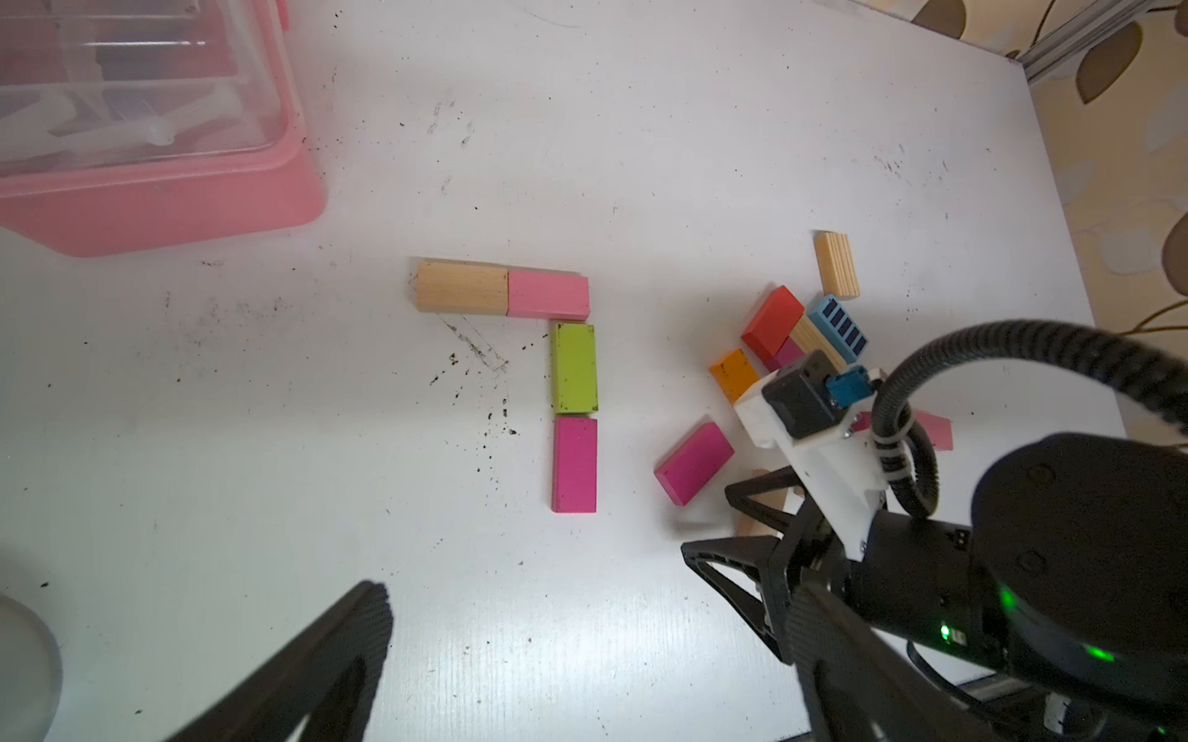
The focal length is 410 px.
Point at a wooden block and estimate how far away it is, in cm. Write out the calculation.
Position in the image: (455, 287)
Opposite edges: (417, 286), (507, 289)
Size in pixels = sqrt((507 - 417)^2 + (289 - 286)^2) = 90 px
Real size ≈ 5.9 cm
Distance = focal length * real size / size in pixels = 410 * 5.9 / 90 = 26.9 cm
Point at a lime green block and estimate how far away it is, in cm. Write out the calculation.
Position in the image: (575, 366)
Opposite edges: (573, 323), (576, 413)
Size in pixels = sqrt((576 - 573)^2 + (413 - 323)^2) = 90 px
Real size ≈ 6.0 cm
Distance = focal length * real size / size in pixels = 410 * 6.0 / 90 = 27.3 cm
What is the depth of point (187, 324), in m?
0.243
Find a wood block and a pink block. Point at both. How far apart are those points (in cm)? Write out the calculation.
Wood block: at (542, 295), depth ≈ 29.7 cm
Pink block: at (703, 454), depth ≈ 31.8 cm
Difference in the image plane ≈ 16.4 cm
Depth difference = 31.8 - 29.7 = 2.1 cm
Distance = sqrt(difference in the image plane^2 + depth difference^2) = sqrt(16.4^2 + 2.1^2) = 16.5 cm
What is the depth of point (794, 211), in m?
0.407
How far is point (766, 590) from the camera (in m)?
0.232
